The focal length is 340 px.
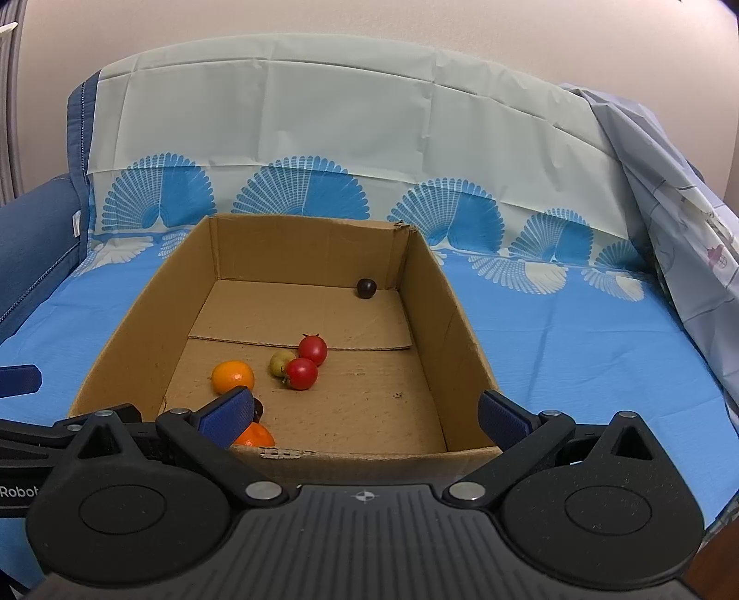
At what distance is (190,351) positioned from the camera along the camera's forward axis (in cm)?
35.7

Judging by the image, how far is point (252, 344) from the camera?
1.257 ft

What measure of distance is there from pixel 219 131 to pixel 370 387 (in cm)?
55.4

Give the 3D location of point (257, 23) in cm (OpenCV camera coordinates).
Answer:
(-25.5, -67.1, 56.4)

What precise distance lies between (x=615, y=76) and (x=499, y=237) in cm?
73.9

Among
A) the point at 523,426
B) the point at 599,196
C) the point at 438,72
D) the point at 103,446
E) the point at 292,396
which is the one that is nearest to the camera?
the point at 103,446

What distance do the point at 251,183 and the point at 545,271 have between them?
0.646m

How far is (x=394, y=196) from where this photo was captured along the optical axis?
66.2 centimetres

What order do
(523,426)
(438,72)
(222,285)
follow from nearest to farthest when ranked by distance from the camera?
(523,426), (222,285), (438,72)

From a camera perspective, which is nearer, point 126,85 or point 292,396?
point 292,396

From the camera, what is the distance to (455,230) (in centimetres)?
70.2

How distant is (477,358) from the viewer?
9.63 inches

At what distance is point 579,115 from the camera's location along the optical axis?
62.9 cm

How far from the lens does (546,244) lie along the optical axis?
2.444 feet

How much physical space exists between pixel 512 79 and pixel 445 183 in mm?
308

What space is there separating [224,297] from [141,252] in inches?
12.28

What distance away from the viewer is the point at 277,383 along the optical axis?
340 millimetres

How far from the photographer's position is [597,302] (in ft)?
2.023

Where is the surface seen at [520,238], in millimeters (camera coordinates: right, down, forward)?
(356, -166, 727)

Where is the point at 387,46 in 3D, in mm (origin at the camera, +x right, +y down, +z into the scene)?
(42, -529, 541)

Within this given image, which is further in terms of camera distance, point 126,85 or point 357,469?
point 126,85

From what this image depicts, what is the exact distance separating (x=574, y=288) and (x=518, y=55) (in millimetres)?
624
